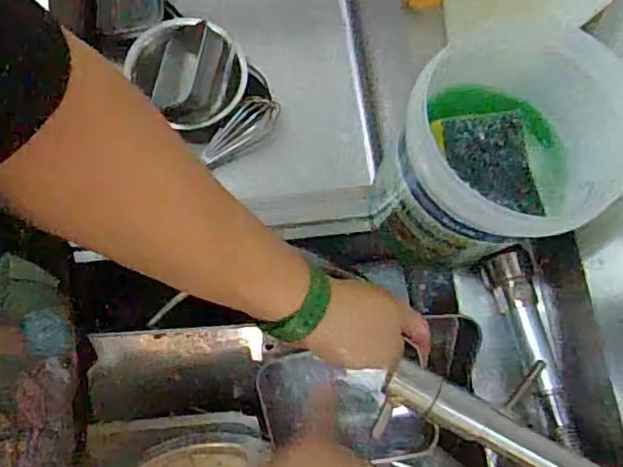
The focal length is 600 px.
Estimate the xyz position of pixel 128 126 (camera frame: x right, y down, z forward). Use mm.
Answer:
(-101, -59, 324)

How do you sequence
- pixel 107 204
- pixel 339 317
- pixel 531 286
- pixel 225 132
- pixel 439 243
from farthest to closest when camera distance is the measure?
pixel 225 132 > pixel 531 286 > pixel 439 243 > pixel 339 317 > pixel 107 204

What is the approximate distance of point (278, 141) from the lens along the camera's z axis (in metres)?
0.975

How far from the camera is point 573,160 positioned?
53.9 centimetres

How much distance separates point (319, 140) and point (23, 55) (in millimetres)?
720

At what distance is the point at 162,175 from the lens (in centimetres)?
34.8

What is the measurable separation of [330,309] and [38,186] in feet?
0.719

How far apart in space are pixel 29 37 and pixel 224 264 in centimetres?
17.8

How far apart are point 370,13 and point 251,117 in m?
0.262

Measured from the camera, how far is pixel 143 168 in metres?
0.338

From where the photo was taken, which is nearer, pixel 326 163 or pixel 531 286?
pixel 531 286

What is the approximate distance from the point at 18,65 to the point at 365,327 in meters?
0.282

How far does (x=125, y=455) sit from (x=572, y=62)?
52.0cm

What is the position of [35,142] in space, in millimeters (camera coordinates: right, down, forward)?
(-142, -47, 300)

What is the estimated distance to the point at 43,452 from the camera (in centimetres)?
30.2

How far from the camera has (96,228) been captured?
0.341 meters

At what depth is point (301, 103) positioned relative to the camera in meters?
0.987

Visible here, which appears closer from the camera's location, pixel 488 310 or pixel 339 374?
pixel 339 374

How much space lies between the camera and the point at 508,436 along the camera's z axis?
383 millimetres

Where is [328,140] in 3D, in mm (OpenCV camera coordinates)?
(28, -151, 982)

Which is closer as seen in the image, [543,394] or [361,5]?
[543,394]

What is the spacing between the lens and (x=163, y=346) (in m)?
0.592

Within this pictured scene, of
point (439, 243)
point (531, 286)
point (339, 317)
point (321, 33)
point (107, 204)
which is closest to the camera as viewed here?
point (107, 204)
